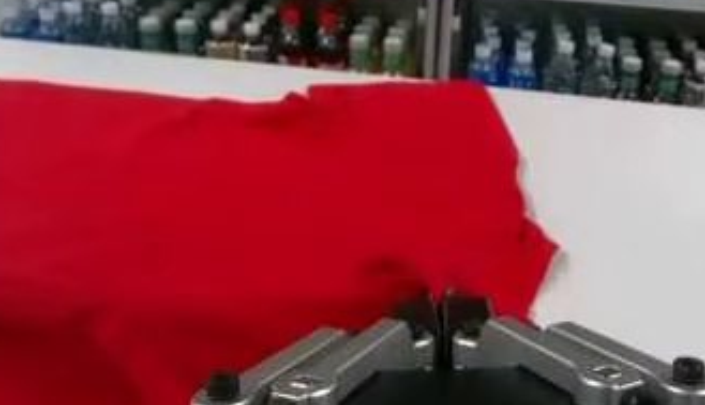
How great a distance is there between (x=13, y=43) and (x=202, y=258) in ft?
1.313

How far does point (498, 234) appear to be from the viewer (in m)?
0.404

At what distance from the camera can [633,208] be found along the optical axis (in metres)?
0.437

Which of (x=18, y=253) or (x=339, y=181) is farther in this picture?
(x=339, y=181)

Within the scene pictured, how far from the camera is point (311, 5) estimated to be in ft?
5.078

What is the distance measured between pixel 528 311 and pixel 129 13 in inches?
54.63

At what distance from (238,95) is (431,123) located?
16.1cm

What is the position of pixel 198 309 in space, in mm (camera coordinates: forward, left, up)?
(346, 70, -50)

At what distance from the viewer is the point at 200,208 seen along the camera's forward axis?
435mm

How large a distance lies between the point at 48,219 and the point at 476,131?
0.283 metres

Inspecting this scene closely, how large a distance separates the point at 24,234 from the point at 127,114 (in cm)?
16.0

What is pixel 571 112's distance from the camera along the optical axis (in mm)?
570

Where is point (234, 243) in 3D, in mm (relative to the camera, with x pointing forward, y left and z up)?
(405, 63, -22)

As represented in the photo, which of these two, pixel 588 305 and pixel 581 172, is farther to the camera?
pixel 581 172

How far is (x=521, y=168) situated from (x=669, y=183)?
104 mm

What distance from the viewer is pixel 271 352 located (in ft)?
1.054

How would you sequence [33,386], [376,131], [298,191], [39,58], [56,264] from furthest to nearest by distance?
[39,58] > [376,131] > [298,191] > [56,264] > [33,386]

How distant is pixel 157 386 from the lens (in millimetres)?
310

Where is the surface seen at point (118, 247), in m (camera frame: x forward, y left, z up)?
(0.400, 0.122, -0.024)

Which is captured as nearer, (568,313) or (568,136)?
(568,313)

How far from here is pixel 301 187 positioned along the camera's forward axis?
0.458 metres

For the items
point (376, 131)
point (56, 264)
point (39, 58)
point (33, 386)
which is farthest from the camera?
point (39, 58)

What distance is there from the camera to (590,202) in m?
0.446
